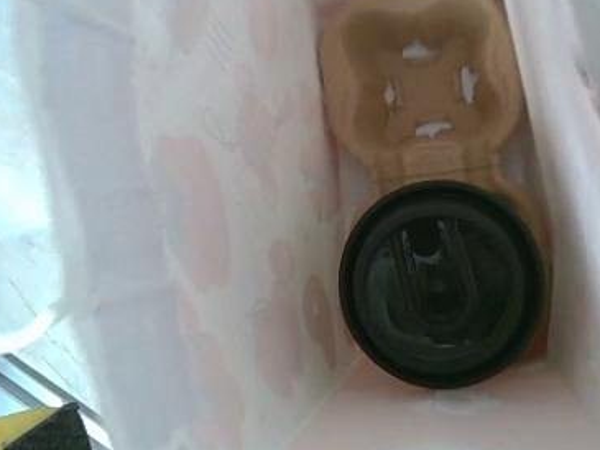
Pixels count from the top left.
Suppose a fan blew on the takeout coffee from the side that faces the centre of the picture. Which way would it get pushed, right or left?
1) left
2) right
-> 2)
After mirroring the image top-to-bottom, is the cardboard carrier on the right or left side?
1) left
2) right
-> 2)
